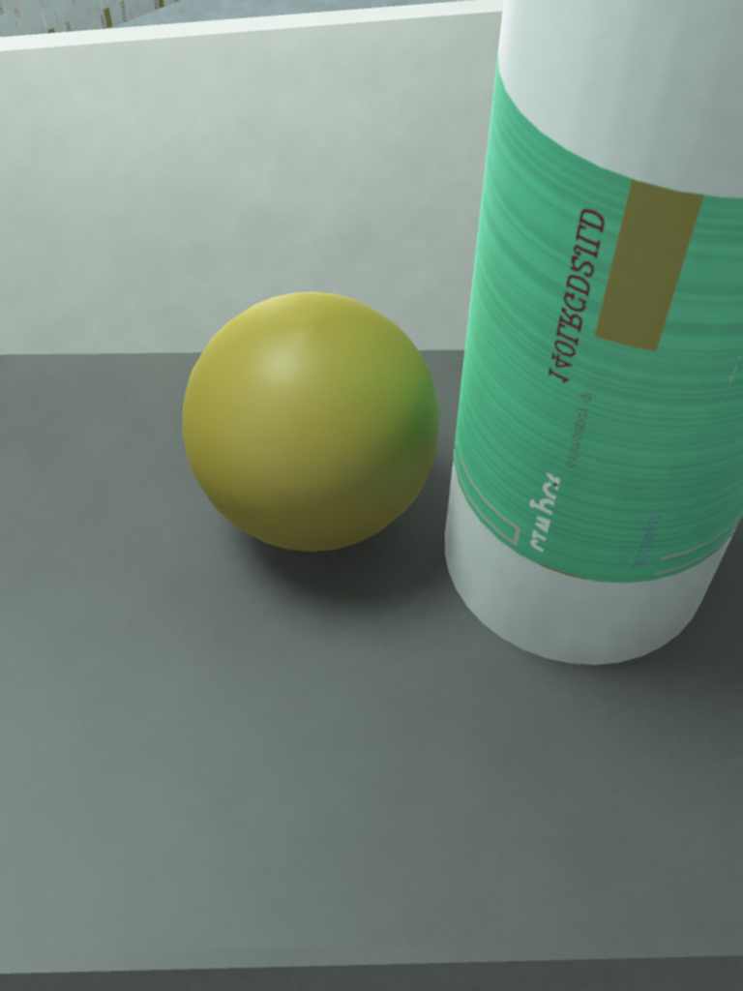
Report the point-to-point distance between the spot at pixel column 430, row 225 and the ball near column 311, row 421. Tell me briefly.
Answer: About 0.795 m.
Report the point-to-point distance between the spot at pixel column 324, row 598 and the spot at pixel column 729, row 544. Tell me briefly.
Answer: About 0.120 m.
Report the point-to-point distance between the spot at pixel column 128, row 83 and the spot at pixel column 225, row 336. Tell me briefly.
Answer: About 0.662 m.
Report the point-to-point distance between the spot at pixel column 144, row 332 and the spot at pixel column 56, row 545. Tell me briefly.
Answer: About 0.777 m.
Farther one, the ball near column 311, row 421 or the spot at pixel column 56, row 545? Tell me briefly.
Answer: The spot at pixel column 56, row 545, I'd say.
